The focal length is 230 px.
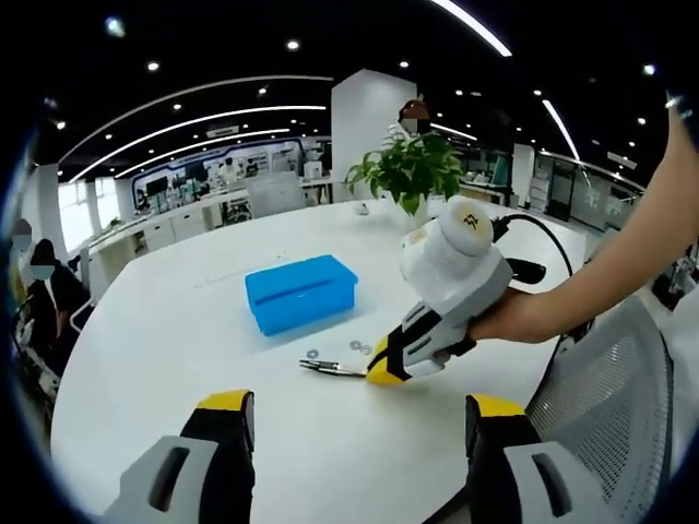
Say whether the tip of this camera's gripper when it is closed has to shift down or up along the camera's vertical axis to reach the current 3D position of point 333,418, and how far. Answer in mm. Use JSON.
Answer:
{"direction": "down", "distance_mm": 81}

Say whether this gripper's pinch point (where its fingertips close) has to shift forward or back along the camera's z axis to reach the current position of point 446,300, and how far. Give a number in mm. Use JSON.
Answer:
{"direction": "forward", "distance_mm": 33}

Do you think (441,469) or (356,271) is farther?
(356,271)

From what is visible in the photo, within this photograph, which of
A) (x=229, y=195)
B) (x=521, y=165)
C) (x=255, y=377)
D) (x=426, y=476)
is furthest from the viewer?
(x=521, y=165)

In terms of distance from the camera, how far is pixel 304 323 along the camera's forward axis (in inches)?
13.33

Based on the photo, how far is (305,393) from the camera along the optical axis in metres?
0.23

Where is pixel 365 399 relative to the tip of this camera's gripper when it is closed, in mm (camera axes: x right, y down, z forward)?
(-1, 67, 113)

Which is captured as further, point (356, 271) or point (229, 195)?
point (229, 195)

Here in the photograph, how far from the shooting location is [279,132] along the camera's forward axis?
3.88 m

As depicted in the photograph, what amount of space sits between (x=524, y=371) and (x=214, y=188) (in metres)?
5.34

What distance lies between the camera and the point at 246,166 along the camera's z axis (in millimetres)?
3941

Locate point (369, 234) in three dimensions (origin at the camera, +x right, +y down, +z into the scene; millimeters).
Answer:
(22, -154, 708)

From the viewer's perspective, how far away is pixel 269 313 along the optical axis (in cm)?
29.9

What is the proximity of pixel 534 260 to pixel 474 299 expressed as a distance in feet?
1.98

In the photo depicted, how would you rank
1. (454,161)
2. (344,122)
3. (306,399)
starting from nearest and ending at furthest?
(306,399) → (454,161) → (344,122)

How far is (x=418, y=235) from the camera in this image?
0.16 m

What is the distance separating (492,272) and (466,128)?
4.95 metres

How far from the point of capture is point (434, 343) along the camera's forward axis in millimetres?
176

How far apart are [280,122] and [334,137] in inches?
69.24

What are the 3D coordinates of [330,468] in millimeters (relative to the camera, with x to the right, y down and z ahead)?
(-29, 168, 157)

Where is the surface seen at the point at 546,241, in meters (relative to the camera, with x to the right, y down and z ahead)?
(0.763, -0.173, 0.722)

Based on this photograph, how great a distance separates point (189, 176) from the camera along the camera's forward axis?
345.5cm

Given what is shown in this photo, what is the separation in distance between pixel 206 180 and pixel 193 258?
15.141 feet

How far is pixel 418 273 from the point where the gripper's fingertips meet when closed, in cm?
8.2

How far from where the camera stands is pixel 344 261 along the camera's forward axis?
0.54m

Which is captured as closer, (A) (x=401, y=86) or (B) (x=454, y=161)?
(B) (x=454, y=161)

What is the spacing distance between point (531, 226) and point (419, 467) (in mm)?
1205
